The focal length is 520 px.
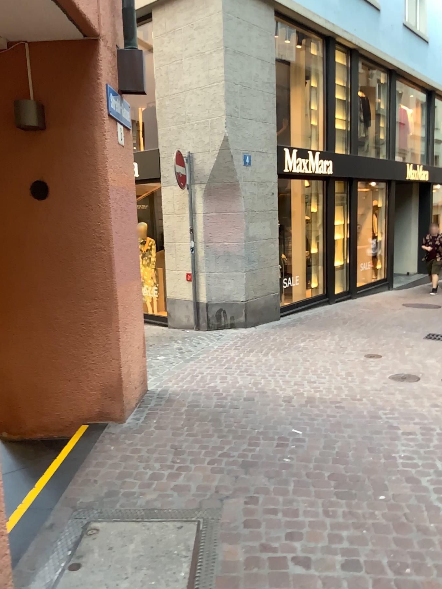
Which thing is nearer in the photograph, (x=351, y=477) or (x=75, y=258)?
(x=351, y=477)

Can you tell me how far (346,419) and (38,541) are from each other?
2365mm

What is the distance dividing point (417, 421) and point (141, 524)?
228cm

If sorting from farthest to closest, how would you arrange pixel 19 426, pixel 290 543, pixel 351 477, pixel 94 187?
pixel 19 426, pixel 94 187, pixel 351 477, pixel 290 543

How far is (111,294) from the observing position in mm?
3894

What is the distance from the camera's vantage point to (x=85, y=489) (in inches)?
113

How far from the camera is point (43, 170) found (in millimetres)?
3618

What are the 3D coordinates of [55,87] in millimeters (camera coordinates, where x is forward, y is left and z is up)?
(3523, 1135, 1424)

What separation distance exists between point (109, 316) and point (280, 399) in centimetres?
163

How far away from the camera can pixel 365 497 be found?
2762mm

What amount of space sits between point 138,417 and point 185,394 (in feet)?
2.18

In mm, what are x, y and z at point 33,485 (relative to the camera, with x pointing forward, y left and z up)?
(2815, 1007, -1025)

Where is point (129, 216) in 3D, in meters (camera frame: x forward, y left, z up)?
(4.11, 0.73, 0.62)

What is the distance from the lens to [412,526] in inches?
97.7

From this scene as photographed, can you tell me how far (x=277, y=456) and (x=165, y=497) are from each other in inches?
32.8

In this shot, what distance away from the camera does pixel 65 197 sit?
3.64m

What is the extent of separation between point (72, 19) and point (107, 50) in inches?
28.3

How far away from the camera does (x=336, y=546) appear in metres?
2.34

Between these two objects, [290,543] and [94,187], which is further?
[94,187]

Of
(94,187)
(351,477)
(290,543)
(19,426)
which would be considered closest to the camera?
(290,543)

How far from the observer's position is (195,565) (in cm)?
223

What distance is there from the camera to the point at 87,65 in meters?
3.50
